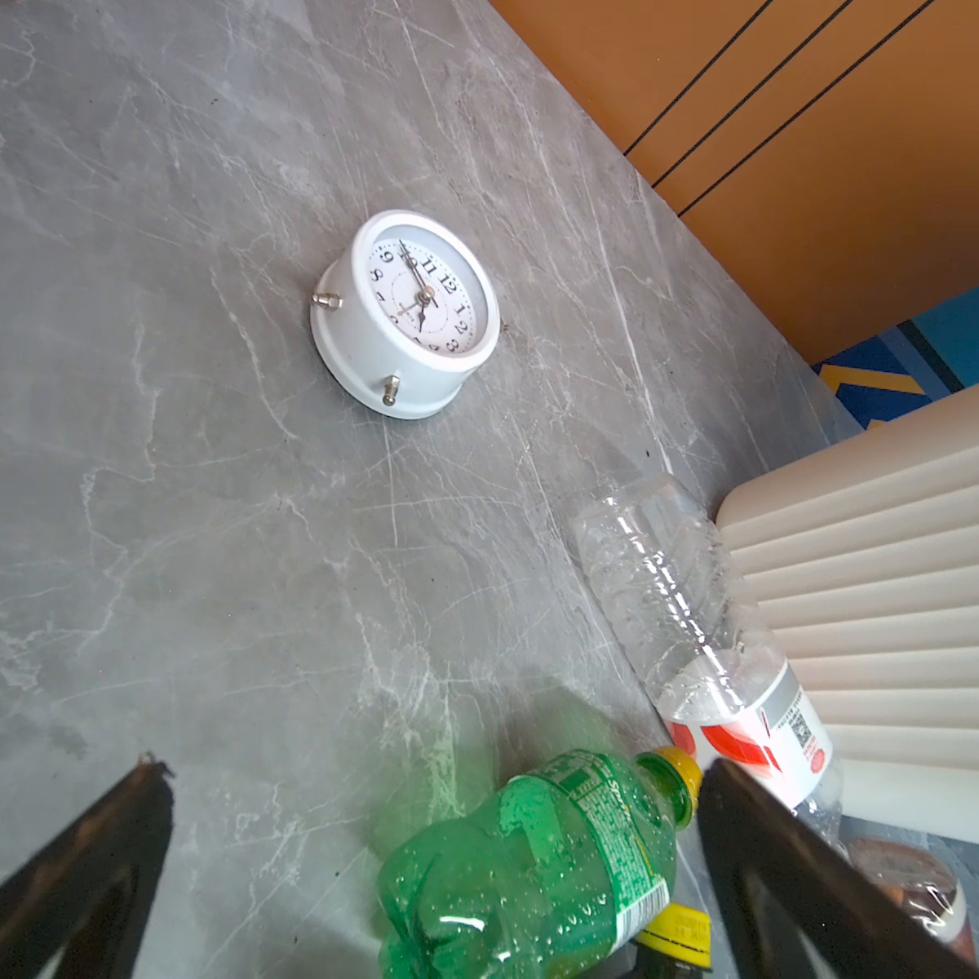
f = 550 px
If I poke the left side of the labelled bottle at <682, 613>, as seen in the image, does it move closer to the white alarm clock?
no
Does nudging the green Sprite bottle at <530, 885> on its left side, as the camera sees it, move it farther or closer, relative to the labelled bottle at <682, 613>?
closer
With y measured upward from the image's bottom edge, which of the white alarm clock or the green Sprite bottle at <530, 885> comes first when sorting by y ascending?
the green Sprite bottle
In the OpenGL convention, where the camera looks down the negative z axis, which object has a z value nearer to zero, the labelled bottle at <682, 613> or the green Sprite bottle at <530, 885>?
the green Sprite bottle
A robot ignoring depth compares the image sizes of the green Sprite bottle at <530, 885> and the labelled bottle at <682, 613>. Would it overestimate or underestimate the true size of the green Sprite bottle at <530, 885> relative to the labelled bottle at <682, 613>?
overestimate
